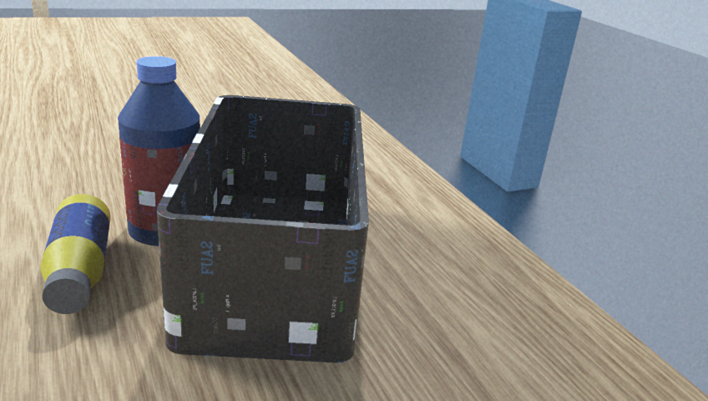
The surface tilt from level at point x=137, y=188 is 90°.
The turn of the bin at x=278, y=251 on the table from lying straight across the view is 89°.
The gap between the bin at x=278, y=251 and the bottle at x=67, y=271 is 2.2 inches.
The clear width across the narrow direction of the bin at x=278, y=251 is 4.7 inches.
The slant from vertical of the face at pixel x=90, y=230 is 55°.
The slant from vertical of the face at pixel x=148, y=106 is 33°.
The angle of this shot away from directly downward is 63°.
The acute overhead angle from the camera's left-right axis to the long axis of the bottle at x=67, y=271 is 75°.
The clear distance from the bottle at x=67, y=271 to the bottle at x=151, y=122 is 0.5 inches.
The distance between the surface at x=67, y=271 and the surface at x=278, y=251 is 6.3 inches.
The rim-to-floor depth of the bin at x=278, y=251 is 3.9 inches.
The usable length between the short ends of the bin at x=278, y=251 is 8.8 inches.
